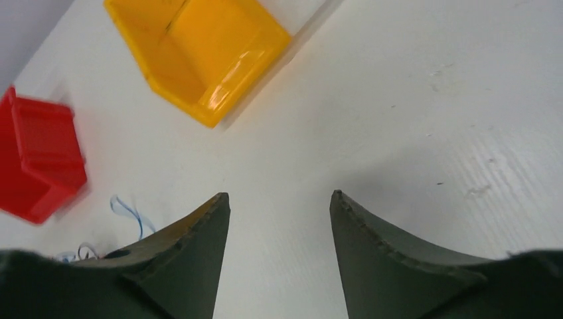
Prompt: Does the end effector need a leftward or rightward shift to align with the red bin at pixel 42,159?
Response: Left

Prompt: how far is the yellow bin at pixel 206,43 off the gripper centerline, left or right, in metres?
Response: Left: 0.084 metres

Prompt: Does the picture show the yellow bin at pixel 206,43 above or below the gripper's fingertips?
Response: Above

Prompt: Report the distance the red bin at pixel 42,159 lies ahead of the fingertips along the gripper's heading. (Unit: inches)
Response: 6.8 inches

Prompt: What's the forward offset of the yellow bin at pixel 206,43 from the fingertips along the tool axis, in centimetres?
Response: 24.1 centimetres

